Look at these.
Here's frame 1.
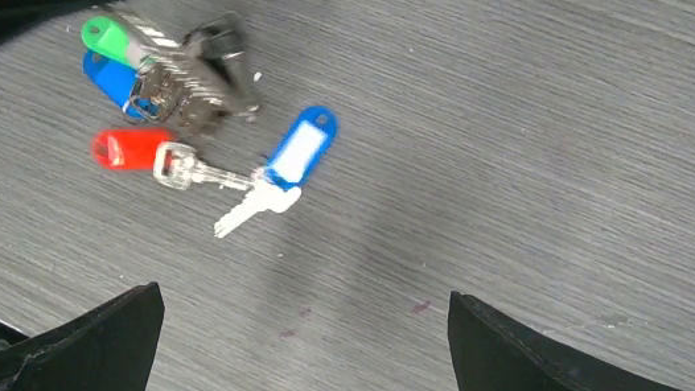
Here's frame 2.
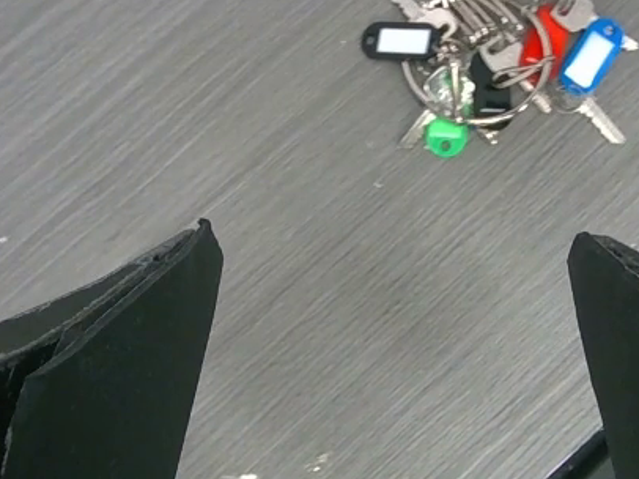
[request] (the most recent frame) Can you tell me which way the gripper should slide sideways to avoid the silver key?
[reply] left
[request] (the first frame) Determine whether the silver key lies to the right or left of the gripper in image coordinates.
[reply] left
